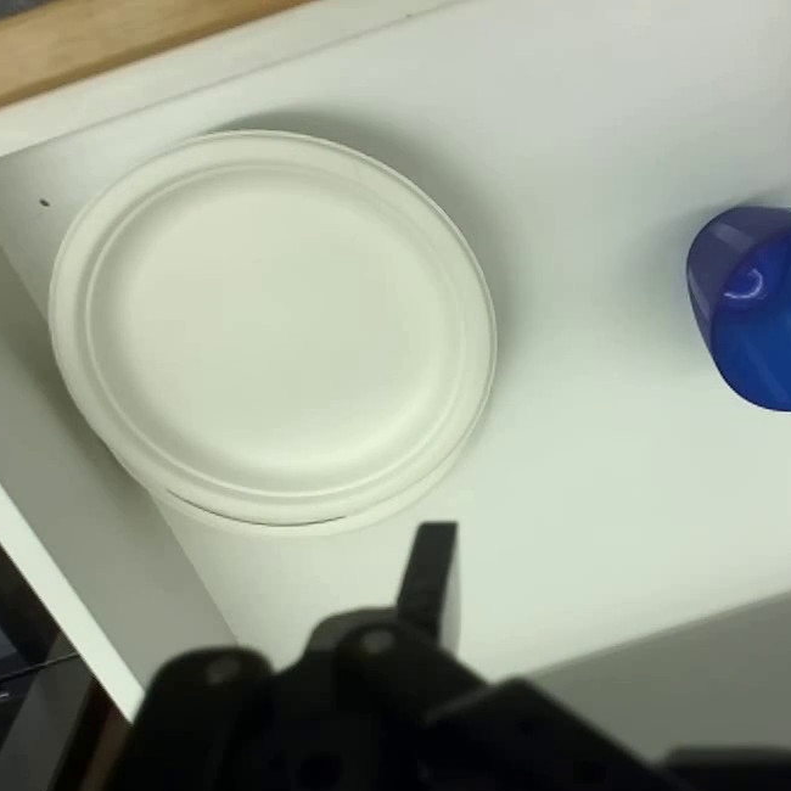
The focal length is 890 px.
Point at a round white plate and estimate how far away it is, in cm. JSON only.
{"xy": [274, 308], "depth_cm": 37.9}
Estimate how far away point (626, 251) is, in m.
0.405
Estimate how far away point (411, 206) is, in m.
0.356
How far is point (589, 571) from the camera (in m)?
0.483
